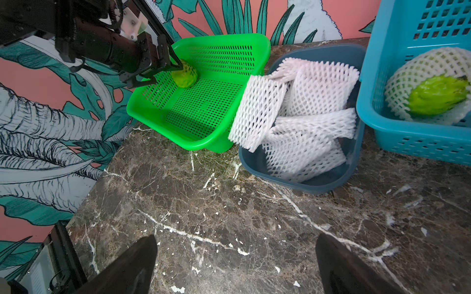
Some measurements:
Only counting the approach direction, the blue basket at pixel (412, 145) is forward of the fingertip plane by 0.121 metres.
The side-to-side move that centers the gripper on the blue basket at pixel (412, 145) is 0.216 metres to the right.
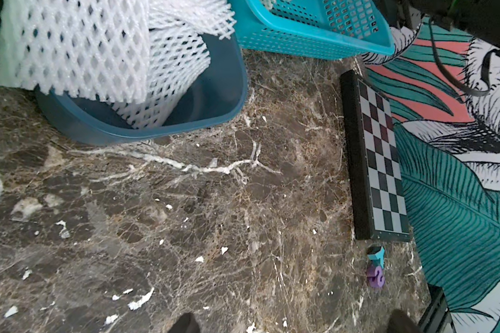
Only counting the approach direction, the grey-blue tub at pixel (190, 110) is forward of the fingertip plane by 0.233 metres.
The side-to-side move that centers the gripper on the grey-blue tub at pixel (190, 110) is 0.100 metres to the left.
